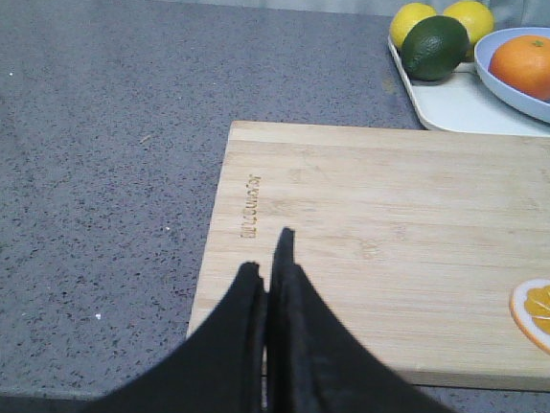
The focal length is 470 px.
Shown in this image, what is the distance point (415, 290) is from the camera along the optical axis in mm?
282

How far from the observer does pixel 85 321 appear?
0.899ft

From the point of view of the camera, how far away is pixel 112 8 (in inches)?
27.63

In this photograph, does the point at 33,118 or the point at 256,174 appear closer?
the point at 256,174

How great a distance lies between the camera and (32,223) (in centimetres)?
33.4

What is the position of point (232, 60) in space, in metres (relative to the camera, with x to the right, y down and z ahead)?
(-0.052, -0.179, 0.573)

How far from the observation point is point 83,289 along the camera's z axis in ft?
0.956

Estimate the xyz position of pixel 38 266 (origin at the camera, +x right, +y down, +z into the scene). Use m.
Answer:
(-0.151, 0.038, 0.304)

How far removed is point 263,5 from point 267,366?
0.714m

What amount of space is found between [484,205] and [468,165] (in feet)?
0.171

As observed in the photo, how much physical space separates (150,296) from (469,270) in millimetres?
198

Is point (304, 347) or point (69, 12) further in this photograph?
point (69, 12)

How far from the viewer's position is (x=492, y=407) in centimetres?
24.6

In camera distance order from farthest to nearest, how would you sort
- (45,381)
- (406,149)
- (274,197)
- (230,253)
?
(406,149) → (274,197) → (230,253) → (45,381)

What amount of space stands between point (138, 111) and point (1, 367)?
27.9cm

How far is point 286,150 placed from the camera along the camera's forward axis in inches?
15.39

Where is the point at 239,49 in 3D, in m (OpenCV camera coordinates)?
(-0.046, -0.203, 0.601)

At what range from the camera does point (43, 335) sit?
0.266 metres

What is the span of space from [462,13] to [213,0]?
0.377 meters

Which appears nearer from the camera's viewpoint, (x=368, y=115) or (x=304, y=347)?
(x=304, y=347)

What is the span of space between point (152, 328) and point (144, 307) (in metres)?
0.017

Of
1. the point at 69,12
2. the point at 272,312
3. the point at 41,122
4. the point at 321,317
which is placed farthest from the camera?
the point at 69,12

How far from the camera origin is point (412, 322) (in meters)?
0.264
